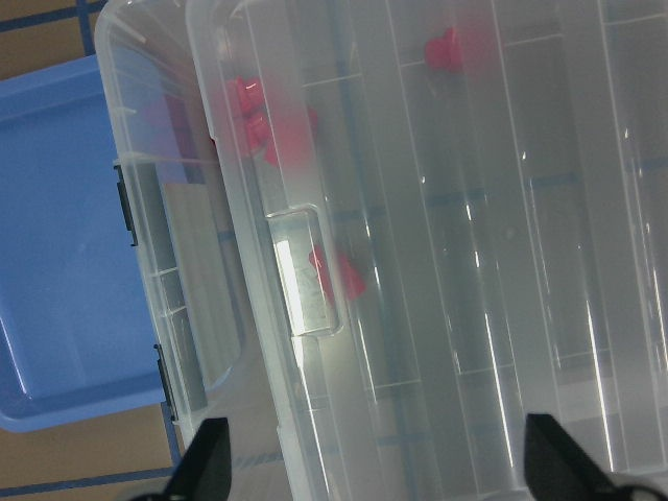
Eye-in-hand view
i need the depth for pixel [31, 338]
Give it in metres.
0.499 metres
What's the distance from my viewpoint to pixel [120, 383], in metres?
0.498 metres
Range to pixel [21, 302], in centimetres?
49.5 centimetres
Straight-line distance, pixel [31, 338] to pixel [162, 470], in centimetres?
19.3 centimetres
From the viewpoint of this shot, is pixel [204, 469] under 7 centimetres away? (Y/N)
N
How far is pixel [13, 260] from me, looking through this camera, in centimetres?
48.9 centimetres
